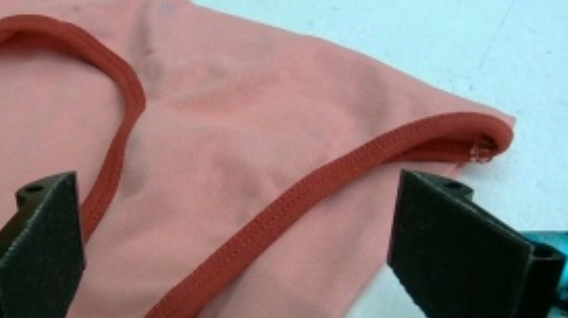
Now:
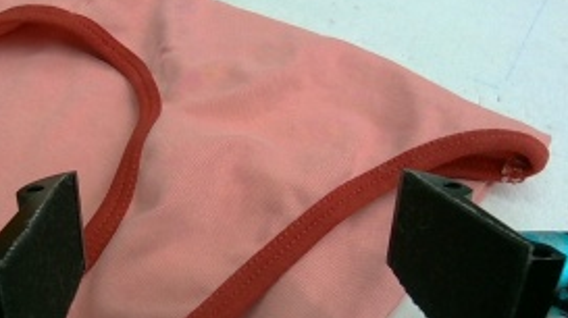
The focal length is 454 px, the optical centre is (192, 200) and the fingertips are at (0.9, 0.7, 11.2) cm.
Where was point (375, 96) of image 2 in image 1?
[349, 87]
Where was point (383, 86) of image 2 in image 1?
[357, 78]
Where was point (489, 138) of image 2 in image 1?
[457, 121]
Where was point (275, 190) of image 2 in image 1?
[254, 175]
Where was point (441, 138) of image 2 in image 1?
[411, 123]
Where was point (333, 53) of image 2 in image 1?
[310, 49]
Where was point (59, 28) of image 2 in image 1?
[49, 35]
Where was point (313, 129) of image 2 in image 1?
[289, 119]
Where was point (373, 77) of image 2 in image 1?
[347, 70]
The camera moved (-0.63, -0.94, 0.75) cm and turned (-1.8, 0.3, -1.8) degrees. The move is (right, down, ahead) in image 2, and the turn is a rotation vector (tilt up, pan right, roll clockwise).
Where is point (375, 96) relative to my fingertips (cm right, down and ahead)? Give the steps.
In image 1: (349, 87)
Lens distortion: small
With the camera's turn undone = (349, 87) rotated by (1.8, -0.3, 1.8) degrees = (351, 77)
Parallax in x = 351 - 375 = -24 px
Pixels from centre = 351 - 192 = 159 px
Depth = (focal length · move right - pixels from centre · move ahead) / parallax = (454 · (-0.63) - 159 · 0.75) / (-24) = (-286.02 - 119.25) / (-24) = -405.27 / (-24) = 16.9 cm
Right of the camera = (x - centre x) · depth / focal length = (375 - 192) · 16.9 / 454 = 6.8 cm
Down from the camera = (y - centre y) · depth / focal length = (96 - 200) · 16.9 / 454 = -3.9 cm
From the fingertips = (right, down, depth) - fingertips = (6.8, -3.9, 16.9) - (0.9, 0.7, 11.2) = (5.9, -4.6, 5.7) cm
Between the fingers? no
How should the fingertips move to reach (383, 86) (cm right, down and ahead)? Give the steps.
In image 1: (357, 78)
Lens distortion: small
With the camera's turn undone = (357, 78) rotated by (1.8, -0.3, 1.8) degrees = (360, 68)
Parallax in x = 360 - 383 = -23 px
Pixels from centre = 360 - 192 = 168 px
Depth = (focal length · move right - pixels from centre · move ahead) / parallax = (454 · (-0.63) - 168 · 0.75) / (-23) = (-286.02 - 126) / (-23) = -412.02 / (-23) = 17.9 cm
Right of the camera = (x - centre x) · depth / focal length = (383 - 192) · 17.9 / 454 = 7.5 cm
Down from the camera = (y - centre y) · depth / focal length = (86 - 200) · 17.9 / 454 = -4.5 cm
From the fingertips = (right, down, depth) - fingertips = (7.5, -4.5, 17.9) - (0.9, 0.7, 11.2) = (6.6, -5.2, 6.7) cm
Between the fingers? no
